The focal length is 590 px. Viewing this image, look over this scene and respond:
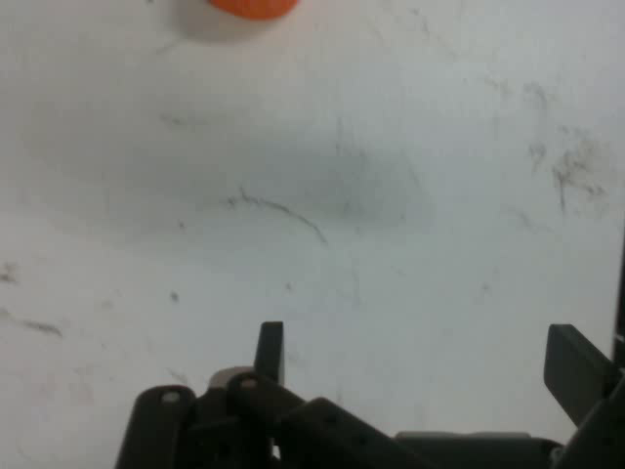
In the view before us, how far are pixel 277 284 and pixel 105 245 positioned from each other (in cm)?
8.6

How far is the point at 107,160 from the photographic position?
29.1cm

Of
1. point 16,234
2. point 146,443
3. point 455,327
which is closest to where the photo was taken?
point 146,443

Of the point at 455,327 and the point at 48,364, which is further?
the point at 455,327

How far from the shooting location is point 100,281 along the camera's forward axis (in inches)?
11.41

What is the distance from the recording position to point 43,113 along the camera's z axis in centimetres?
28.8

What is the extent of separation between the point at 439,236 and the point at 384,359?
0.070m

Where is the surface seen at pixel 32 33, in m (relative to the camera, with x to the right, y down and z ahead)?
(-0.136, -0.097, 0.288)

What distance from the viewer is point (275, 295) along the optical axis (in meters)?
0.300

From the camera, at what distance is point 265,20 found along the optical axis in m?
0.298

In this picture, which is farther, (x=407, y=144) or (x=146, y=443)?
(x=407, y=144)

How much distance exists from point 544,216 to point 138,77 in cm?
22.2

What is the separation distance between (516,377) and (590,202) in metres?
0.102

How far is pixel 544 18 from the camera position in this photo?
1.050 feet

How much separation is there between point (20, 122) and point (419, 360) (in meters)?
0.231

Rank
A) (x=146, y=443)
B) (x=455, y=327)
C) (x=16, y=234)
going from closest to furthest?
1. (x=146, y=443)
2. (x=16, y=234)
3. (x=455, y=327)

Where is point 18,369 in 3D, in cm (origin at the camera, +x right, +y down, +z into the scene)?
(-14.1, 6.5, 28.5)

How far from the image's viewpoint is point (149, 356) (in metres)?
0.292

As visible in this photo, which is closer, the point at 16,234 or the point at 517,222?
the point at 16,234

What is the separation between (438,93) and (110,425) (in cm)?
23.6

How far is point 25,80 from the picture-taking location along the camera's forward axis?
28.8cm

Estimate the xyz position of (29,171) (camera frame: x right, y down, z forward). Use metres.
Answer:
(-0.136, -0.030, 0.287)

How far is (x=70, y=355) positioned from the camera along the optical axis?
11.32 inches
